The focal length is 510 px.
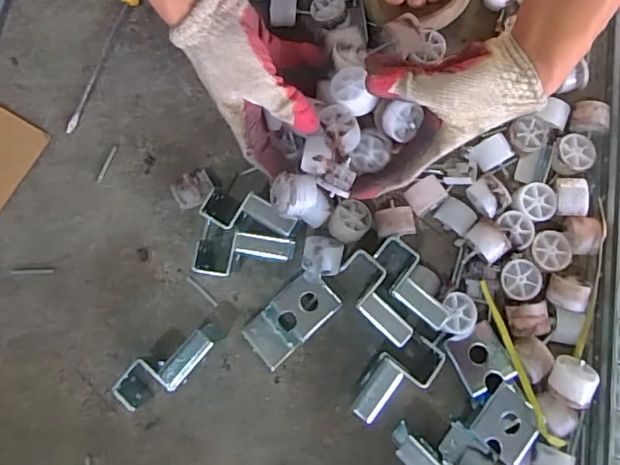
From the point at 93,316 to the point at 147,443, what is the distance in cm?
11.9

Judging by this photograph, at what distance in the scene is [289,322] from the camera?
1.557 ft

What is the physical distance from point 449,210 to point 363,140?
0.109 meters

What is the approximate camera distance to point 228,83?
37.6 cm

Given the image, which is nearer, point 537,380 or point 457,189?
point 537,380

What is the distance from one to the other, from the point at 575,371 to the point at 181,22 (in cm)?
41.2

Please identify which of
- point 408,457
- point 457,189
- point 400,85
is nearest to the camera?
point 400,85

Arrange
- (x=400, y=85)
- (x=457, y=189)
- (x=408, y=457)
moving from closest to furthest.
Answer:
1. (x=400, y=85)
2. (x=408, y=457)
3. (x=457, y=189)

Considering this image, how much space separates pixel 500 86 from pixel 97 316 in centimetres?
40.2

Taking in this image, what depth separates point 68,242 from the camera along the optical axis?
19.80 inches

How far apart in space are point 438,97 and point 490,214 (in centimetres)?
13.7

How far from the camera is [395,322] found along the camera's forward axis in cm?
43.9

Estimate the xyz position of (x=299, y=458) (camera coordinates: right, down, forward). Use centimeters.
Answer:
(-0.5, 18.7, 47.8)

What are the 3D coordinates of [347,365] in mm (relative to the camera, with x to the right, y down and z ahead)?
(36, 113, 479)

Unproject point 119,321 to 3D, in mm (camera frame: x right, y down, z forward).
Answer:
(-167, 74, 495)

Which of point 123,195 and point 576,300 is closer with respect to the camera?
point 576,300

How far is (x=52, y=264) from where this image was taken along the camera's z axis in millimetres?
502

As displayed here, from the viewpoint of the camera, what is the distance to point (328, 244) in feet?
1.515

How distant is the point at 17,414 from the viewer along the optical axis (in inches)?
19.65

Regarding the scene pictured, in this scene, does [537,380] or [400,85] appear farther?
[537,380]

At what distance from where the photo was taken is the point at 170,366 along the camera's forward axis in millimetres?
447

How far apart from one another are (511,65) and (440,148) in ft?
0.283

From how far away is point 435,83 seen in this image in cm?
36.2
